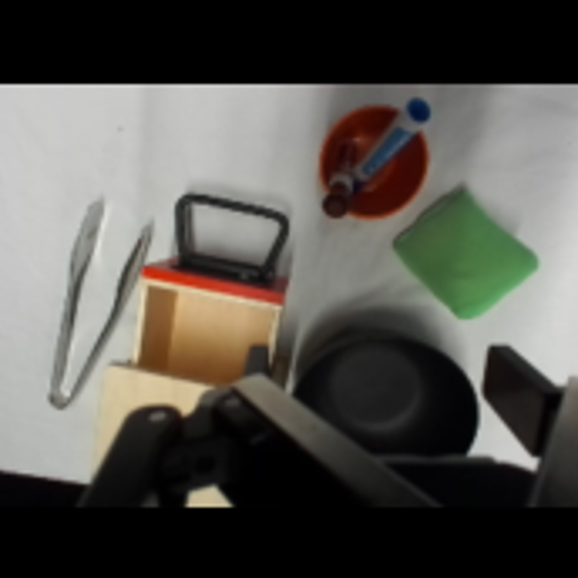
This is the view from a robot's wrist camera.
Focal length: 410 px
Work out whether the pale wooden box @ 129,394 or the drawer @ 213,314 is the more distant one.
the drawer
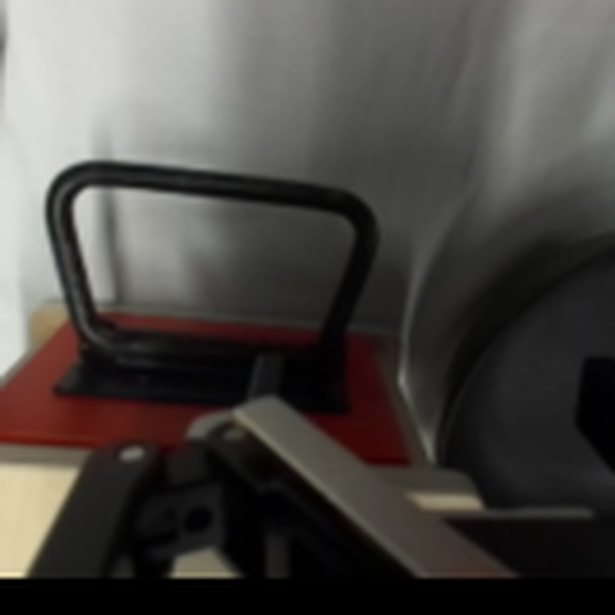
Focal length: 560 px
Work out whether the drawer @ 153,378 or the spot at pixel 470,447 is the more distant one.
the spot at pixel 470,447
